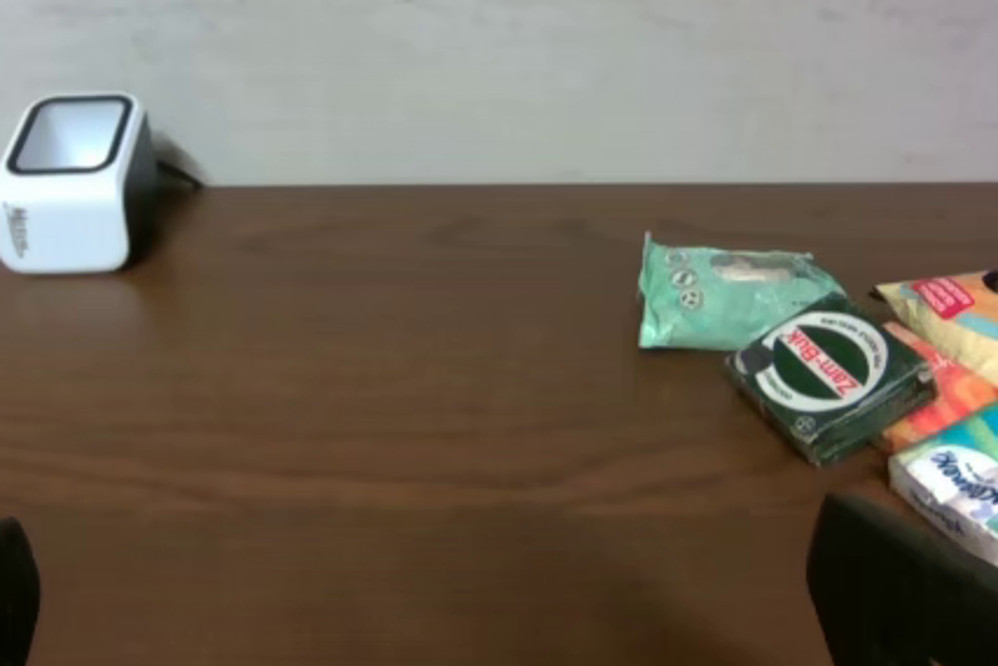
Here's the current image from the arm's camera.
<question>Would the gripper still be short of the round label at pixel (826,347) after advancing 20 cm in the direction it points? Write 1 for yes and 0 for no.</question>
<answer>1</answer>
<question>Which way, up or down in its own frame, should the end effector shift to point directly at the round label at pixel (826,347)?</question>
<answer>down</answer>
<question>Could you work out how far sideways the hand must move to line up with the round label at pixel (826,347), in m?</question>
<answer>0.197 m to the right</answer>
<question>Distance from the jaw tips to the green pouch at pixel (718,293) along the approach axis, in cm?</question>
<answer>30.4 cm</answer>
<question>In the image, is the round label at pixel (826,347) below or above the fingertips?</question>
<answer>above</answer>
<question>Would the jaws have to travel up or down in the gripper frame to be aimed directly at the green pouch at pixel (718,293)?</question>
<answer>down</answer>
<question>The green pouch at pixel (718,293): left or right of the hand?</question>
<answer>right</answer>
